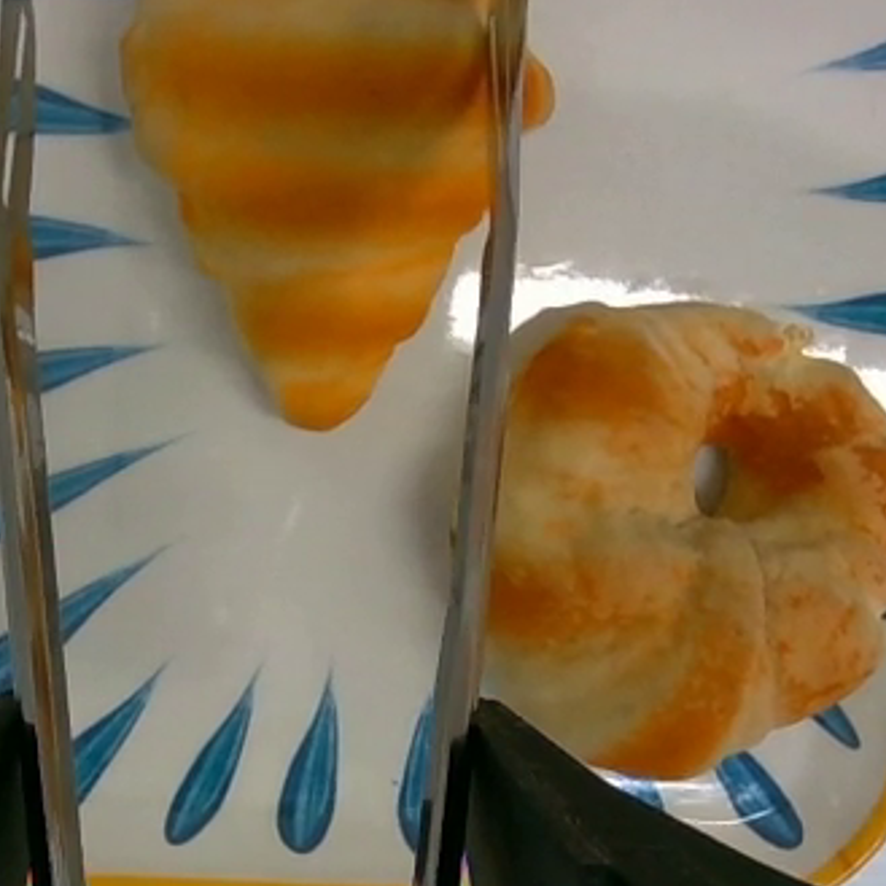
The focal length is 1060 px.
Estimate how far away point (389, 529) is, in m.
0.260
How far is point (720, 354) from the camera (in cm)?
23.7
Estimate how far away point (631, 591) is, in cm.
22.2
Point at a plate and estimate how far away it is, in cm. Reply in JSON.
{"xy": [838, 135], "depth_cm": 23.8}
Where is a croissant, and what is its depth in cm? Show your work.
Pixel: (305, 82)
Opposite edges: (173, 185), (486, 185)
Span in the image = 486 - 173 = 313 px
Actual span ≈ 6.4 cm
Depth = focal length × actual span / span in the image = 1060 × 6.4 / 313 = 21.7 cm
